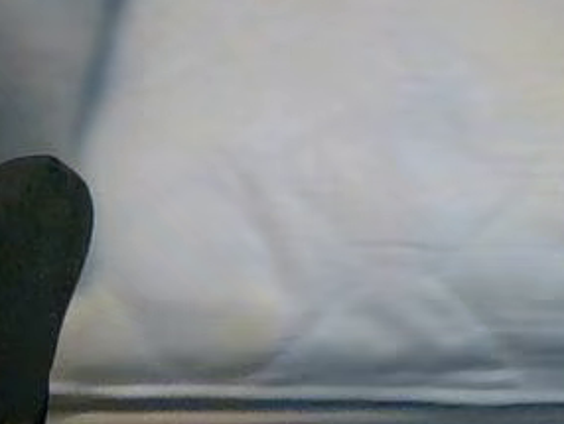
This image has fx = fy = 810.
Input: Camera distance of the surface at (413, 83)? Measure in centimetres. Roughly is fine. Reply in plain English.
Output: Along the camera's viewing axis, the surface at (413, 83) is 52 cm out.
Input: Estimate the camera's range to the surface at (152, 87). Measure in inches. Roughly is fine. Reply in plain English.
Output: The surface at (152, 87) has a depth from the camera of 20 in.
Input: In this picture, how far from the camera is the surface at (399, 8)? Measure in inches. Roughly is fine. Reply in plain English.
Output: In this image, the depth of the surface at (399, 8) is roughly 24 in.
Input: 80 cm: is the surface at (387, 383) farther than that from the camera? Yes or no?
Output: No
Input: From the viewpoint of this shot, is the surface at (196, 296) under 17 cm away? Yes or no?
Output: No
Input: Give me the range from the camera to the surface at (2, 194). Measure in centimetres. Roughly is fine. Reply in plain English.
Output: The surface at (2, 194) has a depth from the camera of 9 cm.
